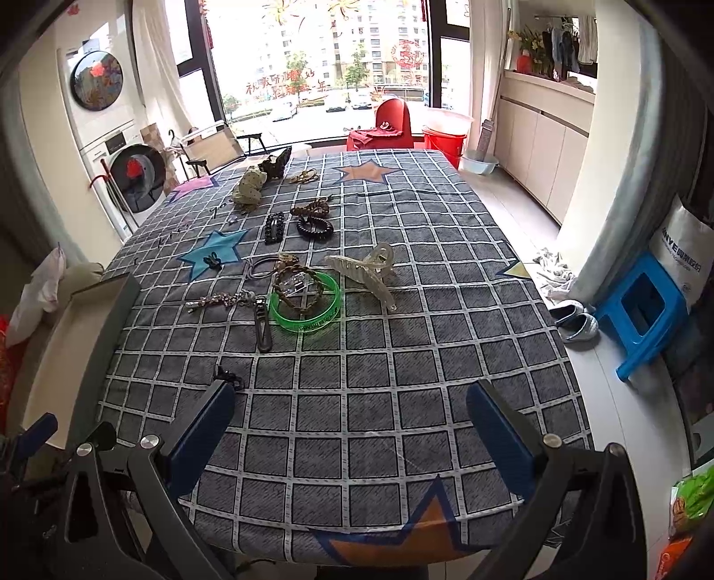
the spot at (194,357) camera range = 10.3 inches.
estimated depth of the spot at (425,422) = 8.0 inches.
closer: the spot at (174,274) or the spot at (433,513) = The spot at (433,513).
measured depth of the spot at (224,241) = 15.7 inches.
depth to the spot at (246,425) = 8.3 inches.
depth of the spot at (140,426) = 8.1 inches.
